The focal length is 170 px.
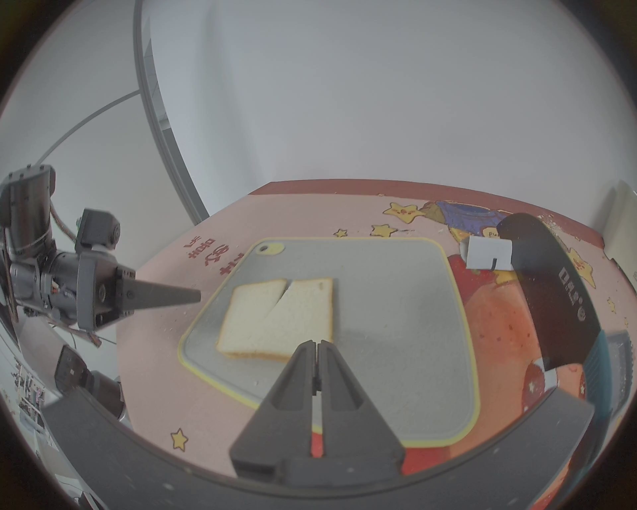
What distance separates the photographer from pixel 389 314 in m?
0.130

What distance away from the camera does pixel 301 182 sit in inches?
19.99

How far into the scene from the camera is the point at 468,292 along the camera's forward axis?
125 millimetres

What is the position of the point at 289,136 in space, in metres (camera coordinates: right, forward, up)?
(-0.087, 0.460, 0.363)

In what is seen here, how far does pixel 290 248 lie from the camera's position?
0.767 feet

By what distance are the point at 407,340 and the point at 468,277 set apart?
0.318 ft

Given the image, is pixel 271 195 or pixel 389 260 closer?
pixel 389 260

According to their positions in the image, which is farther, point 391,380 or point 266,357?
point 266,357

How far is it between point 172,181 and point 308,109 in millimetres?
411

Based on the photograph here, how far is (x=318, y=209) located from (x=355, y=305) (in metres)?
0.226

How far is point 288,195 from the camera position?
1.409 ft

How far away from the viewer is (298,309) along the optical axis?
14.1 cm

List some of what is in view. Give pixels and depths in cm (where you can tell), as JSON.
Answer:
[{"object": "black knife", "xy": [551, 292]}, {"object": "bread", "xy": [278, 315], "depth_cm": 13.8}, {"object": "white tag", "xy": [487, 253]}, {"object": "narrow cut", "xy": [282, 295], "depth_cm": 15.8}]

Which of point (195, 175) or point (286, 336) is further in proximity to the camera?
point (195, 175)

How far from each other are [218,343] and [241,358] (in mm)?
28

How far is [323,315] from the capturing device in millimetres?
134

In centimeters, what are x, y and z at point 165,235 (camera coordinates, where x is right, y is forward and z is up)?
(-41.3, 37.0, 5.5)

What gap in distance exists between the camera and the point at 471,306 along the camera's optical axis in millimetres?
113
